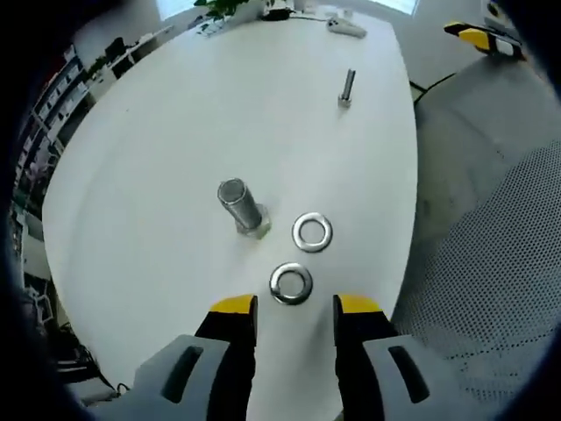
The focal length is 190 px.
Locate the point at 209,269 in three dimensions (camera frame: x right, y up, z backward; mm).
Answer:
(-77, -52, -156)

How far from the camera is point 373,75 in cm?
27.3

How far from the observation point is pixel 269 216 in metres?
0.17

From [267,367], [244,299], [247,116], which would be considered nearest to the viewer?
[244,299]

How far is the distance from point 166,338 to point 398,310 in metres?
0.25

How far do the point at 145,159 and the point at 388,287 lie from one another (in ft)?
1.14

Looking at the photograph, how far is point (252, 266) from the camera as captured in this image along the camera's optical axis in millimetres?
158

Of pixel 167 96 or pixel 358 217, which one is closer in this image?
pixel 358 217

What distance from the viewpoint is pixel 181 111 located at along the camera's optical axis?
0.759 ft

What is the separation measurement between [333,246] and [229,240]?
0.10m

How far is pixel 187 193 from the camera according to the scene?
0.18 metres

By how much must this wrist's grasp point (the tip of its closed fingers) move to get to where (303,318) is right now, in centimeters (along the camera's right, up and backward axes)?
(1.3, -4.1, -1.9)

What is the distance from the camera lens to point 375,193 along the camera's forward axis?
0.598 ft

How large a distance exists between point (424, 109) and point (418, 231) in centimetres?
23.4

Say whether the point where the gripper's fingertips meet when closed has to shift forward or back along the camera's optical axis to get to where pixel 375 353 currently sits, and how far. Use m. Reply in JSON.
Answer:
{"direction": "back", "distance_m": 0.072}

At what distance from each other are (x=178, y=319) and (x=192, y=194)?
0.442ft

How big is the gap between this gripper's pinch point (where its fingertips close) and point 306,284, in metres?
0.03

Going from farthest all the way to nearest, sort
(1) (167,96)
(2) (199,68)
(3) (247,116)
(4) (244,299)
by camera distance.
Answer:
1. (2) (199,68)
2. (1) (167,96)
3. (3) (247,116)
4. (4) (244,299)

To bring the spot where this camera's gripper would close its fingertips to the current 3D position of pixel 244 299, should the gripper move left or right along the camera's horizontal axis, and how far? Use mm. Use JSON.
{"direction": "left", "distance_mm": 25}

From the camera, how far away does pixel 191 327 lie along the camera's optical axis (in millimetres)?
136

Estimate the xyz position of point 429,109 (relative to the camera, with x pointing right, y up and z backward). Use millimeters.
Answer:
(241, 183, -217)

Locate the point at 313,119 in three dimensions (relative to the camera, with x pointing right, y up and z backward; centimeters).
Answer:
(2.7, 12.1, -21.6)

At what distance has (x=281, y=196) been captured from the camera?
0.591ft

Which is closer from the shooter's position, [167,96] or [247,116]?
[247,116]

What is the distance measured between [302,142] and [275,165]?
0.04 metres

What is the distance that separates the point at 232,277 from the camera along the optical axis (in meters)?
0.15

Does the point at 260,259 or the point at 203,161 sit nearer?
the point at 260,259
